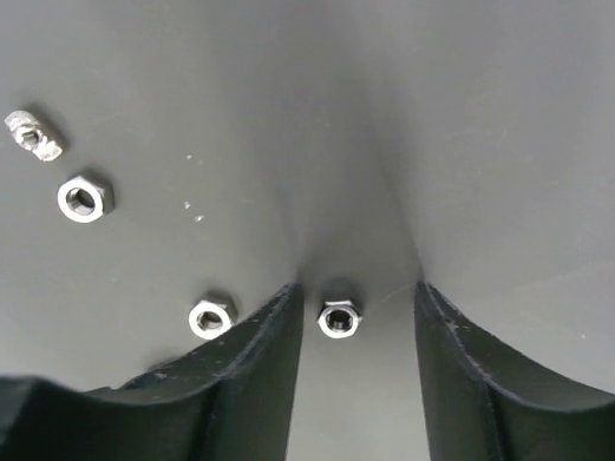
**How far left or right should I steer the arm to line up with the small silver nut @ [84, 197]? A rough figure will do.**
0.08 m to the left to line up with the small silver nut @ [84, 197].

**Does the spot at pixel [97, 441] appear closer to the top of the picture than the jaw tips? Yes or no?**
No.

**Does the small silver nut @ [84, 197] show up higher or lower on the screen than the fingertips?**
The small silver nut @ [84, 197] is higher in the photo.

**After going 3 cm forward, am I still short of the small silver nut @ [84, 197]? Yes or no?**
no

